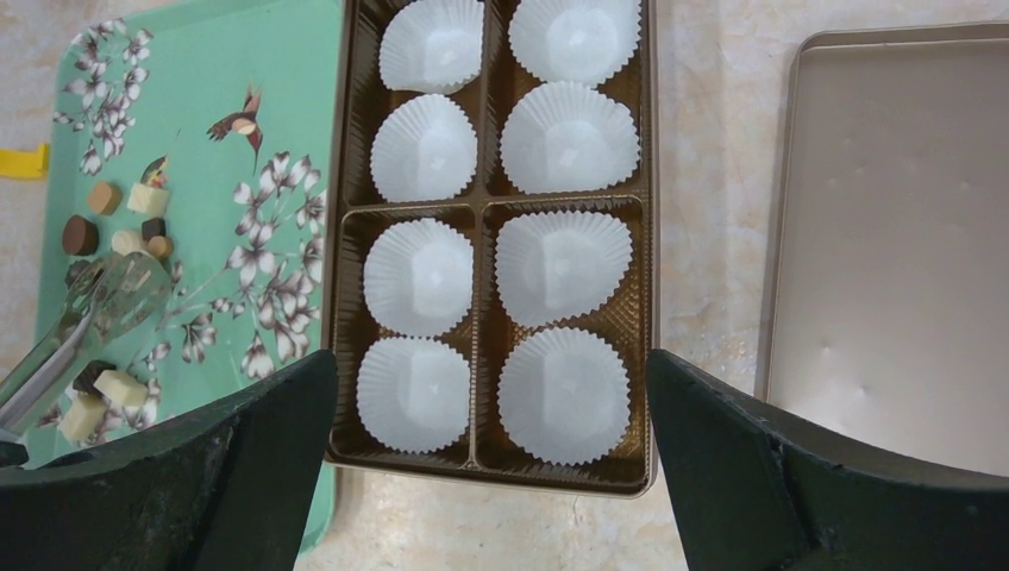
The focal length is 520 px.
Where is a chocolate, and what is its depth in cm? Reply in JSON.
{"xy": [79, 231], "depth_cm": 44.3}
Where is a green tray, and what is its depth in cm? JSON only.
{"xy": [158, 68], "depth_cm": 46.0}
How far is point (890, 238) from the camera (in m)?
0.283
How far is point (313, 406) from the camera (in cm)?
12.7
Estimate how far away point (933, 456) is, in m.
0.266
